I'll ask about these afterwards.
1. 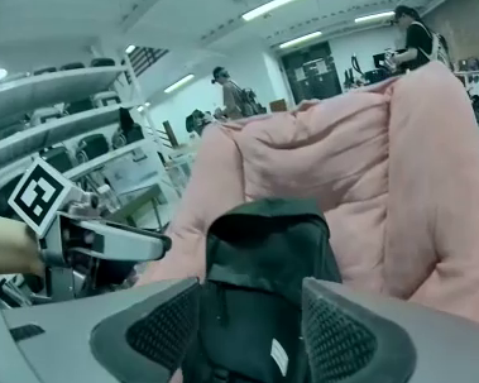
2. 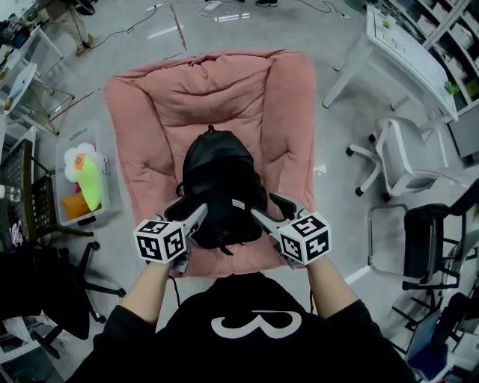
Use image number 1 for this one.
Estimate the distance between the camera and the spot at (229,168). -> approximately 0.524 m
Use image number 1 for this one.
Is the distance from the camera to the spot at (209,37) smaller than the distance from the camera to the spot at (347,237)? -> nope
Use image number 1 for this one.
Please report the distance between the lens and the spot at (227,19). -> approximately 3.127 m
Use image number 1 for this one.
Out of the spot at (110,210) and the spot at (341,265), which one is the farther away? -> the spot at (110,210)
